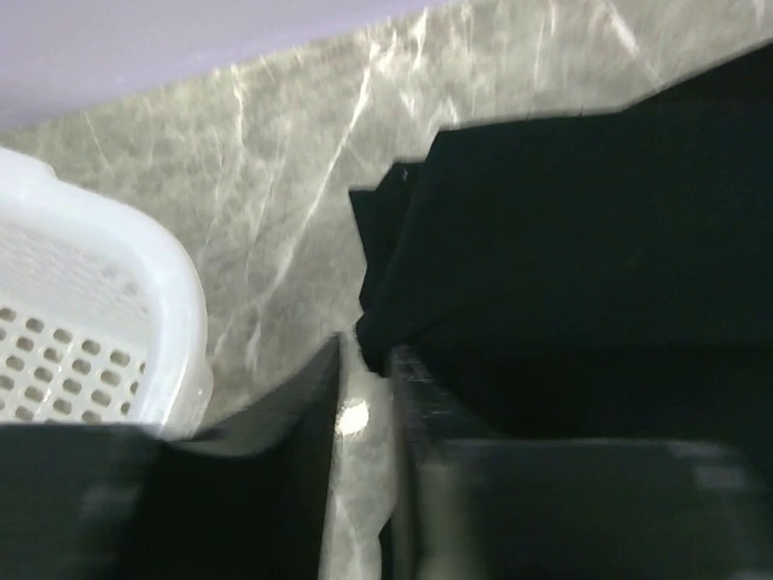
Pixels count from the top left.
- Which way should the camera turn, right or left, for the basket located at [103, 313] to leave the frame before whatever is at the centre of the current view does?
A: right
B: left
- A: right
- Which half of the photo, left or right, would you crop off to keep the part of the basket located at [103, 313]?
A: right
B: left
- A: right
